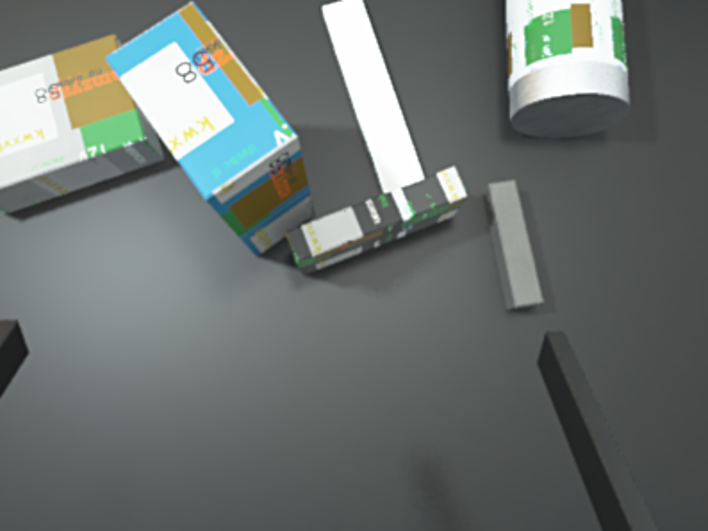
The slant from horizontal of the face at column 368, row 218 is 0 deg.
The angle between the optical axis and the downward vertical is 9 deg.
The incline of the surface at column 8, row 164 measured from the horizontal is 0 deg.
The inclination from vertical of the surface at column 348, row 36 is 90 deg.
